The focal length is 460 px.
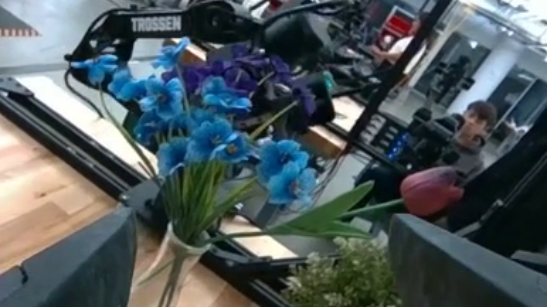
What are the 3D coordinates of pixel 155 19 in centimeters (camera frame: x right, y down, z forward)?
(-17.0, -19.2, 64.0)

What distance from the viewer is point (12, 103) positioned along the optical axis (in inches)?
27.86

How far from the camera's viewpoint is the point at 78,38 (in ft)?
12.07

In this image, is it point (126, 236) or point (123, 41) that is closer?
point (126, 236)

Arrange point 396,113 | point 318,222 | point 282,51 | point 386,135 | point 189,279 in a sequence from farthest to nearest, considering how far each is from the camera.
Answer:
1. point 396,113
2. point 386,135
3. point 189,279
4. point 282,51
5. point 318,222

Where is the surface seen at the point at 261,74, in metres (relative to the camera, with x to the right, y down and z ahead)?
(-0.014, -0.085, 0.492)

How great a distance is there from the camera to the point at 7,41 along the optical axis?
9.769 feet

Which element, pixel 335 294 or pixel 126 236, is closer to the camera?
pixel 126 236

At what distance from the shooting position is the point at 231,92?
13.89 inches

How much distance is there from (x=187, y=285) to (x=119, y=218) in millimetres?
539

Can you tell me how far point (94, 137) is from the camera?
0.77 meters

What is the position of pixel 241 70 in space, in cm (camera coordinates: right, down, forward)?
(-3.4, -8.5, 46.7)

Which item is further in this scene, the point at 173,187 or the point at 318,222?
the point at 318,222

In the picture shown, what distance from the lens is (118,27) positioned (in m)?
0.67

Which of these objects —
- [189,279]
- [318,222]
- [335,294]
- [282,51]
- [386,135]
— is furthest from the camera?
[386,135]

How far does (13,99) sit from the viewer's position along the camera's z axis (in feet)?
2.39

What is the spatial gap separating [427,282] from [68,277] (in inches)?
2.63

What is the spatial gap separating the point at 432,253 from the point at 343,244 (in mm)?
457

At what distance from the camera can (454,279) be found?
0.09m

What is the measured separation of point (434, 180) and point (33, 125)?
599mm

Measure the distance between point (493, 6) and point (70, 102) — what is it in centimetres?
438.3

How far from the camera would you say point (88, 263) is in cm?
7.4

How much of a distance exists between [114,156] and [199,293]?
281 mm
